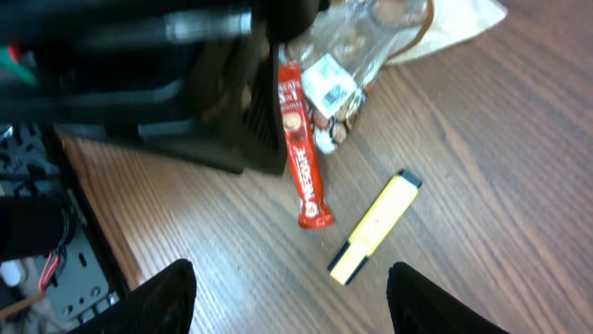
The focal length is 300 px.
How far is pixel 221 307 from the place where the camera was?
0.304 meters

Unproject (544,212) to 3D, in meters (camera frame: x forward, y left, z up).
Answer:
(0.254, -0.214, -0.040)

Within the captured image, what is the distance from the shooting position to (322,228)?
0.291 metres

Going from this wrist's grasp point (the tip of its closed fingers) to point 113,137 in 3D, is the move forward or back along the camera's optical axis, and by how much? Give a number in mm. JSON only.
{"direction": "back", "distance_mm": 19}

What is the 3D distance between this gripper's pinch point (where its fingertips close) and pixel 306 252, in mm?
205

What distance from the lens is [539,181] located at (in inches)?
10.12

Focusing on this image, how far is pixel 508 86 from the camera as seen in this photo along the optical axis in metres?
0.270

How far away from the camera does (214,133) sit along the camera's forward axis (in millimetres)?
70

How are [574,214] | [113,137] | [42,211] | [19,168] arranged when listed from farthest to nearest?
1. [19,168]
2. [42,211]
3. [574,214]
4. [113,137]

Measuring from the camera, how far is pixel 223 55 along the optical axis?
7.1 cm

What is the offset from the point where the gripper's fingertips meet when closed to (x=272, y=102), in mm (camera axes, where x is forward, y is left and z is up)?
(25, 8, 60)

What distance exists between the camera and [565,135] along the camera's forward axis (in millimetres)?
257

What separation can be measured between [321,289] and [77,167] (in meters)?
0.320

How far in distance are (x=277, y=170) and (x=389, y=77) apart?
0.684ft

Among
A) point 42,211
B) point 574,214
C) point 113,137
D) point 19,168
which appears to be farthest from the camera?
point 19,168

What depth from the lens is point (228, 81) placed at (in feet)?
0.239

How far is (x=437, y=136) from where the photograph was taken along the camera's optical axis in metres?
0.278

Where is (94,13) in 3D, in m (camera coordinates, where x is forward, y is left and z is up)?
(0.053, 0.036, 0.027)

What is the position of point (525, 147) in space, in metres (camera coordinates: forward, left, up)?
(0.262, -0.204, 0.015)

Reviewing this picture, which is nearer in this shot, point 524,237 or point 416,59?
point 524,237

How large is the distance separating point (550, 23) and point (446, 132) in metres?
0.133

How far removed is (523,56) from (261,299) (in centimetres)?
33.5

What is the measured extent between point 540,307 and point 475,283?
51 mm

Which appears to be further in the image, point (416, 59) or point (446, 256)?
point (416, 59)

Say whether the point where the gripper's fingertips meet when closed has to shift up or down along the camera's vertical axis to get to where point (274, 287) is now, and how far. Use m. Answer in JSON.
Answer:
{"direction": "down", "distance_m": 0.085}

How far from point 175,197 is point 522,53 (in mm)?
369
